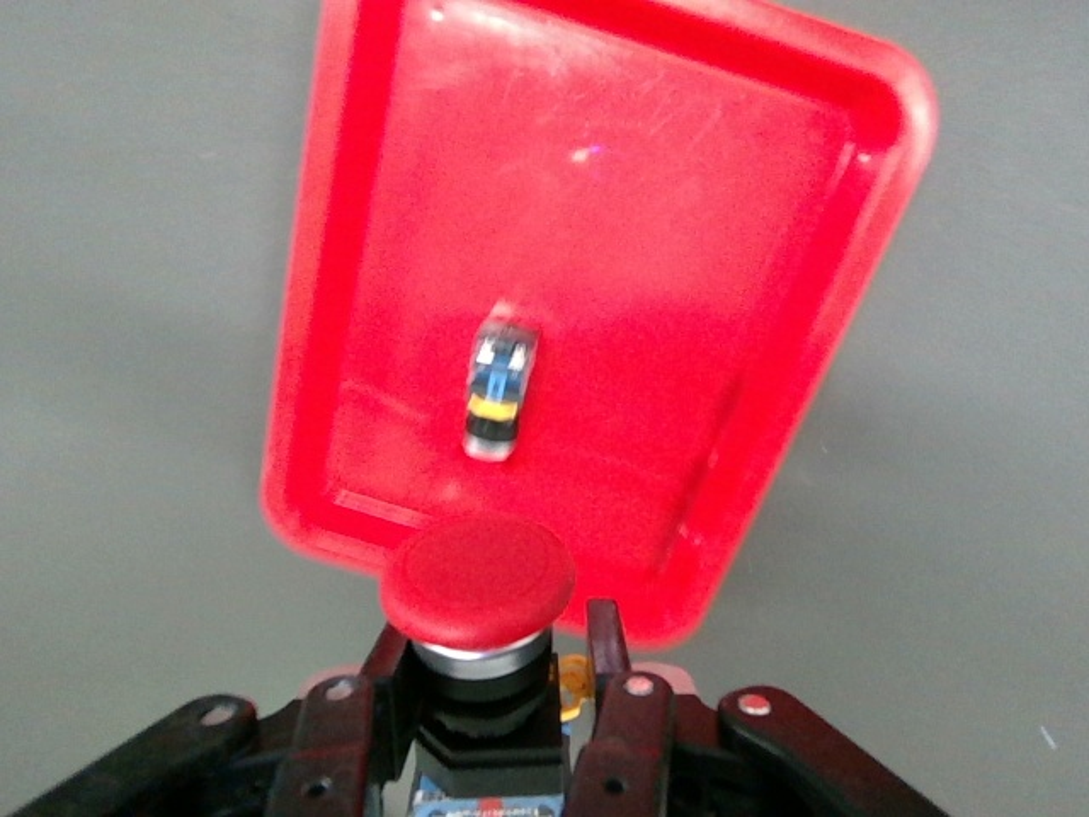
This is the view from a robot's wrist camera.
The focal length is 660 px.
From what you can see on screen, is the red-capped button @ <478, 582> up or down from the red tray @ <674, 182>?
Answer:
down
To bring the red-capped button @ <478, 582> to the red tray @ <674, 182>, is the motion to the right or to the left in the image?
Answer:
right
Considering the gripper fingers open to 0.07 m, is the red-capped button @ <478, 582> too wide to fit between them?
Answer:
no
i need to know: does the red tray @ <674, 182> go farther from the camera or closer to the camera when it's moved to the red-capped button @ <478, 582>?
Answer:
closer
